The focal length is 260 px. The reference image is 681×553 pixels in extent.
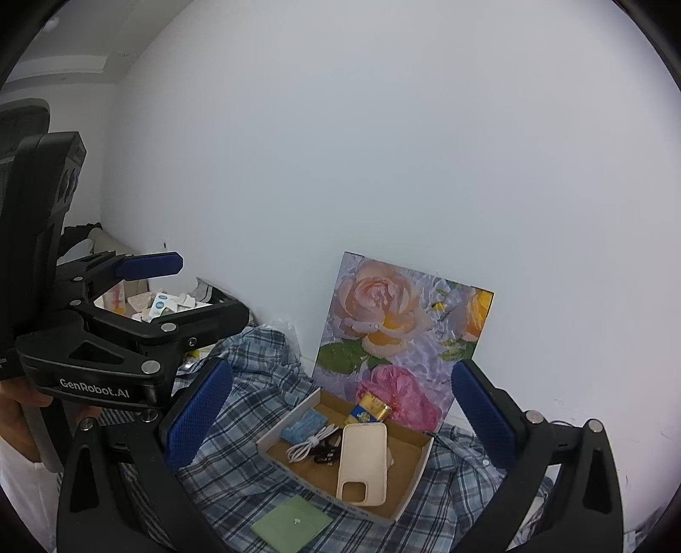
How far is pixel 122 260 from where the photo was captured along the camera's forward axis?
144mm

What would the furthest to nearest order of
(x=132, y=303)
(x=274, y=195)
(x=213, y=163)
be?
(x=132, y=303) → (x=213, y=163) → (x=274, y=195)

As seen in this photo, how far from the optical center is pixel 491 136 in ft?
1.14

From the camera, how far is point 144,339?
0.08 metres

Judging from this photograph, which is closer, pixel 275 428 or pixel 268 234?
pixel 275 428

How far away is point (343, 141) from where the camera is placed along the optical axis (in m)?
0.48

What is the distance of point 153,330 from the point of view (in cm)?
8.9

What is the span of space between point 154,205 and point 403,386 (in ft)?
4.01

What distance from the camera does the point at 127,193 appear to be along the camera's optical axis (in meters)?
1.15

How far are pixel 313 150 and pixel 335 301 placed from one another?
33.5 centimetres

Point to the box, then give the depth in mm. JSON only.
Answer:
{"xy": [401, 474], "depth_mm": 340}

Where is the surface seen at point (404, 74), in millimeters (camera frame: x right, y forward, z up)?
(128, 384, 417)

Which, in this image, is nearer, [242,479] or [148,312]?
[242,479]

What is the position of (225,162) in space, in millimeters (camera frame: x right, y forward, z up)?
(-341, 663, 361)

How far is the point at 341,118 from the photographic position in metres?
0.47

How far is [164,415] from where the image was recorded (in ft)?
0.21

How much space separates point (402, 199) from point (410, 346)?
0.879 ft

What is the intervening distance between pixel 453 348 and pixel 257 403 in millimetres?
375
